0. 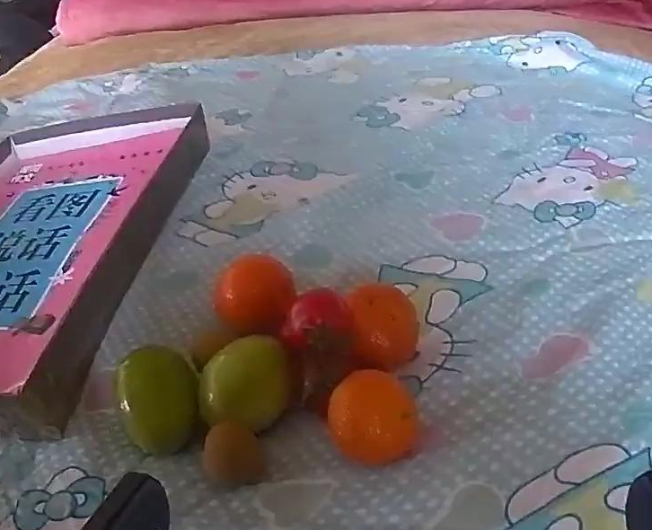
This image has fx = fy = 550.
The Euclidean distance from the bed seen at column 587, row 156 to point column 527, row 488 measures 284 mm.
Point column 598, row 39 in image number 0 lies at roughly 620 mm from the camera.
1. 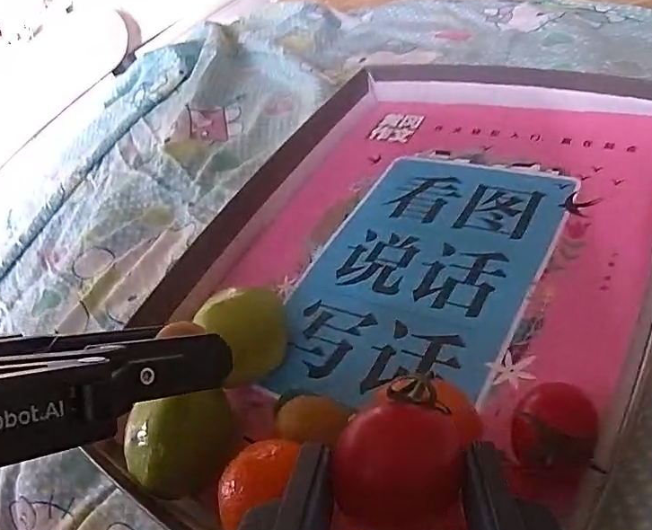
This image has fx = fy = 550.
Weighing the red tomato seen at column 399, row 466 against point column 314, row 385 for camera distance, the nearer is the red tomato seen at column 399, row 466.
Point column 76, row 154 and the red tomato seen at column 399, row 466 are 578 mm apart.
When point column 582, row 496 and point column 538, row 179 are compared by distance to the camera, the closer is point column 582, row 496.
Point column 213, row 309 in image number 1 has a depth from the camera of 230 mm.
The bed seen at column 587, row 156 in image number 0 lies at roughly 380 mm from the camera.
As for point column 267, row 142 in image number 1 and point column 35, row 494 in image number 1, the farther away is point column 267, row 142 in image number 1.
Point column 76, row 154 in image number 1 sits 571 mm from the camera.
